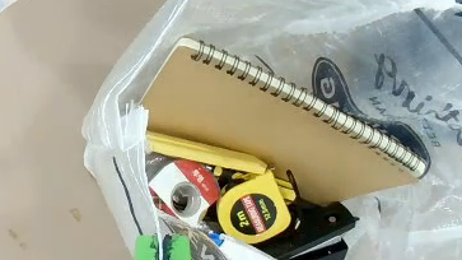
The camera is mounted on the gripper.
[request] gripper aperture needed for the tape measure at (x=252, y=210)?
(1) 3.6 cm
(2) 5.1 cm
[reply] 2
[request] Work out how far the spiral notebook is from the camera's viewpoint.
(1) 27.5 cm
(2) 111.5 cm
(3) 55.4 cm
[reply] 1
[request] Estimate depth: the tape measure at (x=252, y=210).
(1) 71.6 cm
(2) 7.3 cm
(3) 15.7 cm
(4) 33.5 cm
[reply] 4
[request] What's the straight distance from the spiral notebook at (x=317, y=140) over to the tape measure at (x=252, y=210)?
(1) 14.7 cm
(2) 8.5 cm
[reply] 2
